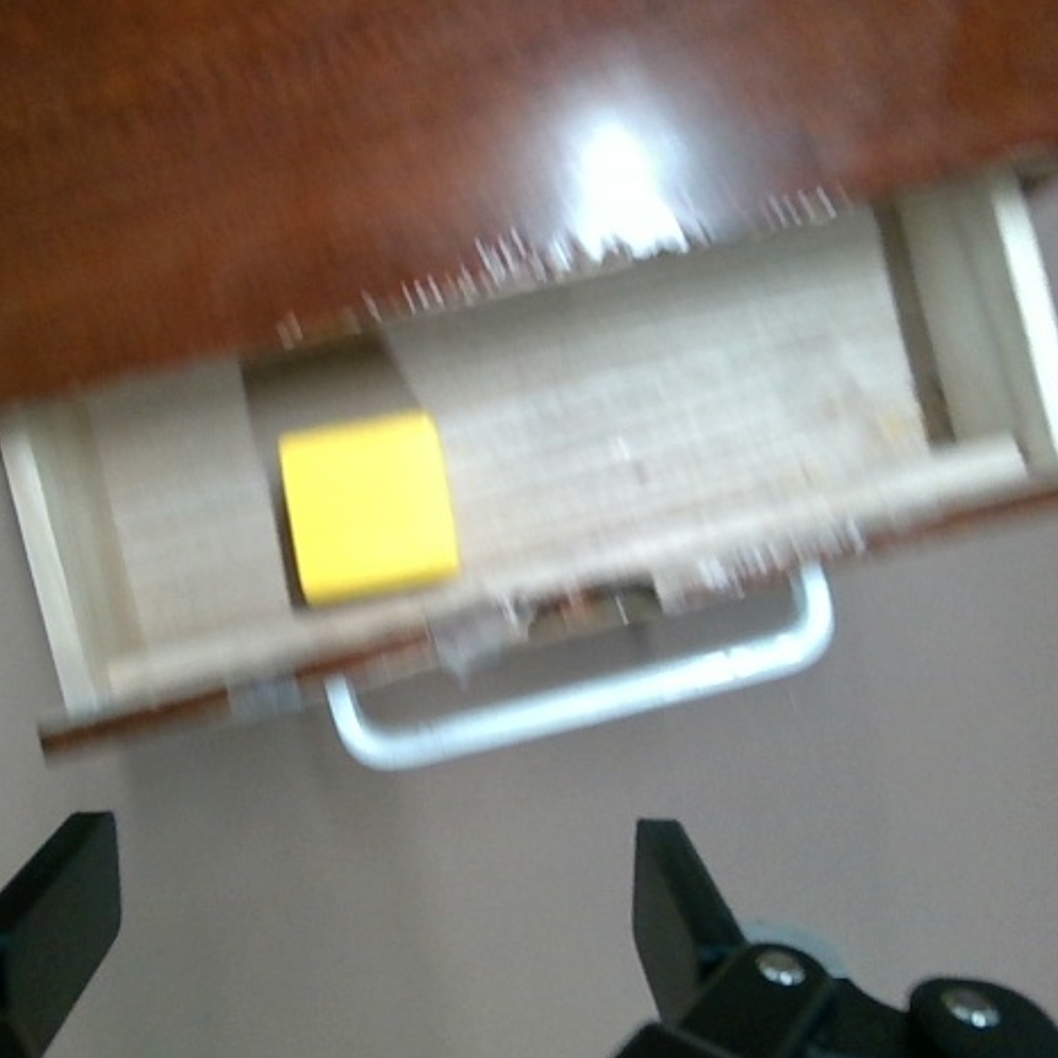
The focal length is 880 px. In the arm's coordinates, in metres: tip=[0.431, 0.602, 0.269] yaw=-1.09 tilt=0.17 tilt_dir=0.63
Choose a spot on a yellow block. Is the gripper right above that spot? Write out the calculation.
Yellow block: at (369, 503)
Where the gripper would land: (431, 665)
Gap right in the image ~ -0.018 m
Gap up in the image ~ 0.074 m
Image right, in the arm's axes = (cos(yaw), sin(yaw)) = (cos(-1.09), sin(-1.09)) = (0.462, -0.887)
Image up, in the arm's axes = (-sin(yaw), cos(yaw)) = (0.887, 0.462)
Move = gap right * image right + gap up * image up = -0.018 * (0.462, -0.887) + 0.074 * (0.887, 0.462) = (0.057, 0.050) m
New position = tip + move = (0.431, 0.602) + (0.057, 0.050) = (0.488, 0.652) m
Length of the move = sqrt(0.057**2 + 0.050**2) = 0.076 m
Lined up (within 0.02 m)? 0.076 >= 0.02, so no
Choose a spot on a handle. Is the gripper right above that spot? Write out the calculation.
Handle: at (772, 654)
Where the gripper would land: (431, 665)
Gap right in the image ~ 0.162 m
Gap up in the image ~ 0.006 m
Image right, in the arm's axes = (cos(yaw), sin(yaw)) = (cos(-1.09), sin(-1.09)) = (0.462, -0.887)
Image up, in the arm's axes = (-sin(yaw), cos(yaw)) = (0.887, 0.462)
Move = gap right * image right + gap up * image up = 0.162 * (0.462, -0.887) + 0.006 * (0.887, 0.462) = (0.080, -0.141) m
New position = tip + move = (0.431, 0.602) + (0.080, -0.141) = (0.511, 0.461) m
Length of the move = sqrt(0.080**2 + (-0.141)**2) = 0.162 m
Lined up (within 0.02 m)? 0.162 >= 0.02, so no
